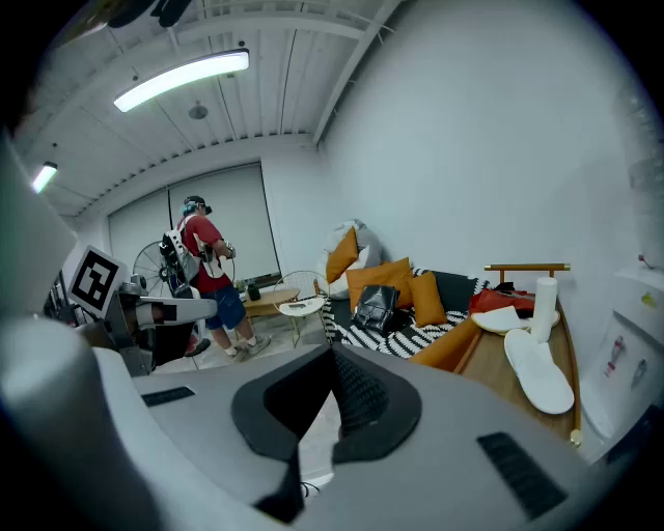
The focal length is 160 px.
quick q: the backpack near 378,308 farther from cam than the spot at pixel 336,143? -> No.
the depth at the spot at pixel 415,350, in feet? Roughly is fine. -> 2 ft.
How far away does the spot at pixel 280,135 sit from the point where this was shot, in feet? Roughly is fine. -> 7 ft.
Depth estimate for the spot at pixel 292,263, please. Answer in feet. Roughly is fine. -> 8 ft.
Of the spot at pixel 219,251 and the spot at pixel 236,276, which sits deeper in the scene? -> The spot at pixel 236,276.
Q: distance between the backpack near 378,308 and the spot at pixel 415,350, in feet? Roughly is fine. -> 1 ft.
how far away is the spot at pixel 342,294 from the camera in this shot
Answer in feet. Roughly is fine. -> 5 ft.
